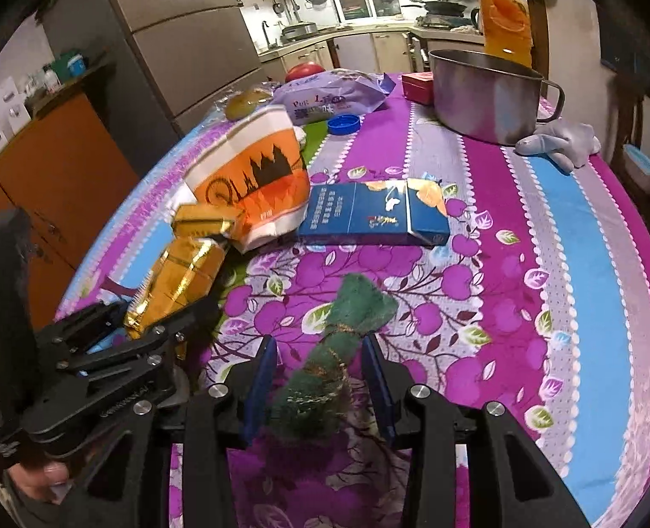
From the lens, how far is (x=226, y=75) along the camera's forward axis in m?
0.716

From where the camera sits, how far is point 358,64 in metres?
2.109

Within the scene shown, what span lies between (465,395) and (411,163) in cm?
19.2

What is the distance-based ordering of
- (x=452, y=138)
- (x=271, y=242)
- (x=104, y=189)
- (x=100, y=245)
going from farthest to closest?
1. (x=104, y=189)
2. (x=100, y=245)
3. (x=452, y=138)
4. (x=271, y=242)

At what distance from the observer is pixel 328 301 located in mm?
153

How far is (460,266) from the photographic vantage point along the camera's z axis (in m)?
0.145

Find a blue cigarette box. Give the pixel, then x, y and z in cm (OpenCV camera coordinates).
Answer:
(376, 214), at (3.4, -3.3, 16.9)

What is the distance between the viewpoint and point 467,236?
0.515 feet

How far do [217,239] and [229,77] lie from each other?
0.935m

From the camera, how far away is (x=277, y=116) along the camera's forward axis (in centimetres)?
16.1

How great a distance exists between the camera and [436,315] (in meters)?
0.132

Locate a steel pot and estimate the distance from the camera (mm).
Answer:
(486, 95), 179 mm

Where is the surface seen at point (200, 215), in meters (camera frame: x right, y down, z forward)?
(-0.079, -0.032, 0.152)

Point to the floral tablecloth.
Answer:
(533, 240)

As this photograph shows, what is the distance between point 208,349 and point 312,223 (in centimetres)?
11.0

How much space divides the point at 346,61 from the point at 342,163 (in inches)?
108.32

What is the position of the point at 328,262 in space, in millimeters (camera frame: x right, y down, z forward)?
(2, -1, 170)

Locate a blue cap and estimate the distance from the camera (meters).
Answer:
(344,124), 0.288 meters

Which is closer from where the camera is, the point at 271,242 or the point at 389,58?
the point at 271,242

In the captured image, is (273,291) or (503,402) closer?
(503,402)

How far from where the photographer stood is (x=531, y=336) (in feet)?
0.354
